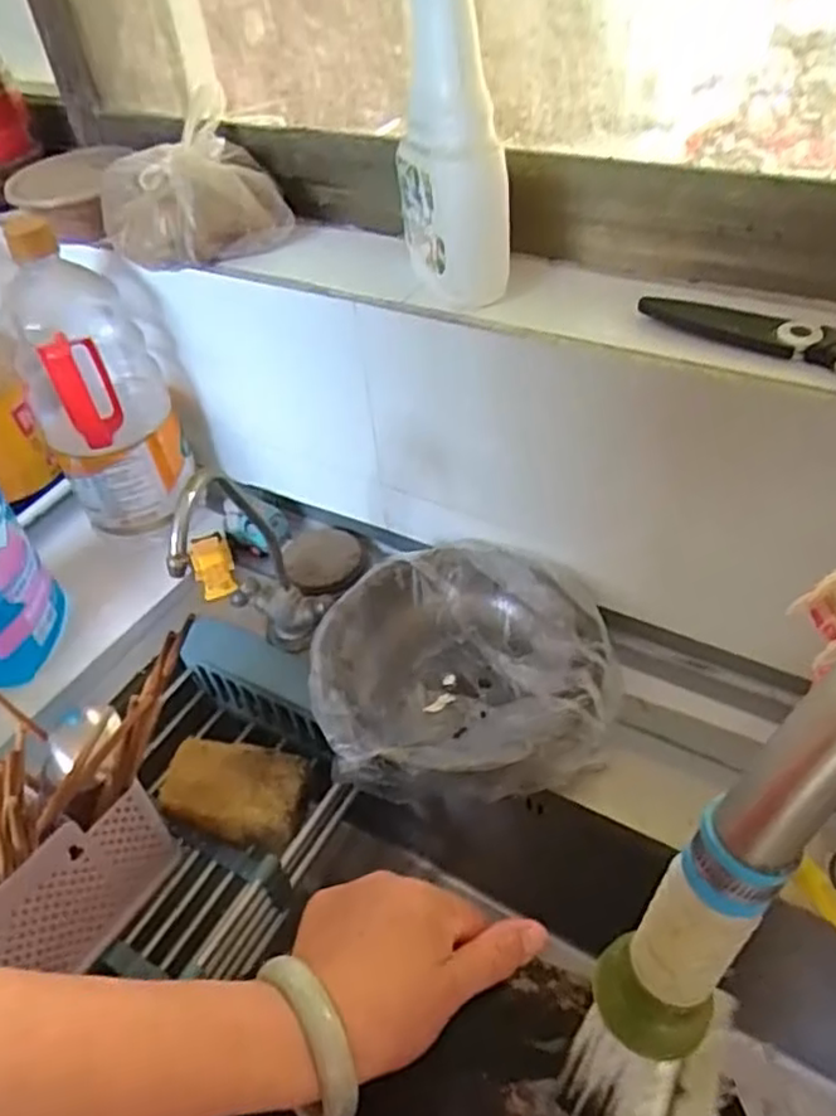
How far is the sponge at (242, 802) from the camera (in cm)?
60.8
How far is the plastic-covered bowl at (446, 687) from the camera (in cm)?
58.3
